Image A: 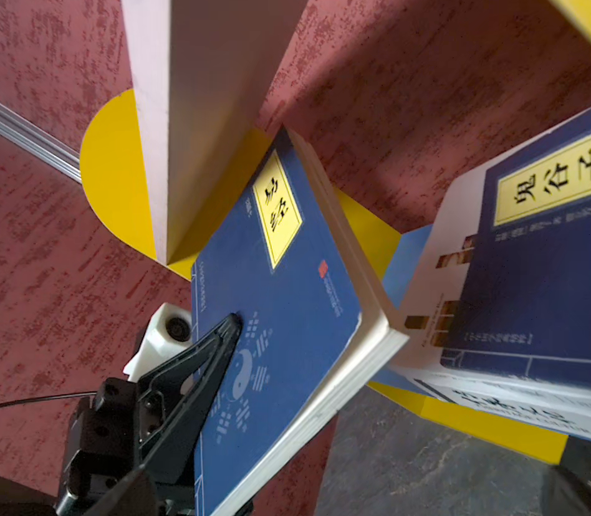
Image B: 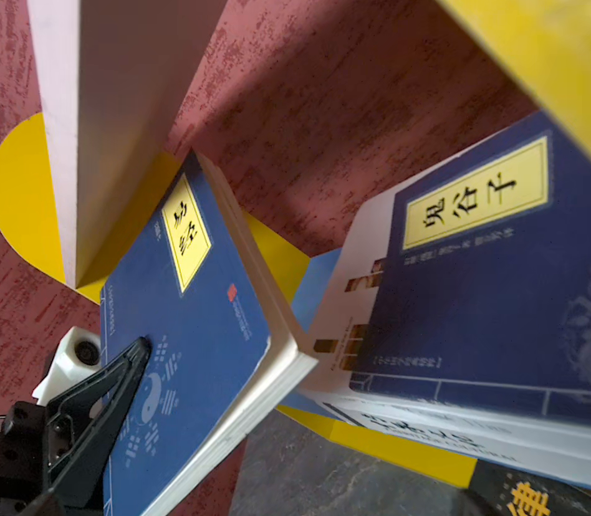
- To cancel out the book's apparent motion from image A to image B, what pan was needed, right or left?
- left
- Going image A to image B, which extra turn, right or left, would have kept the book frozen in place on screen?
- left
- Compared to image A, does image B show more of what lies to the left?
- no
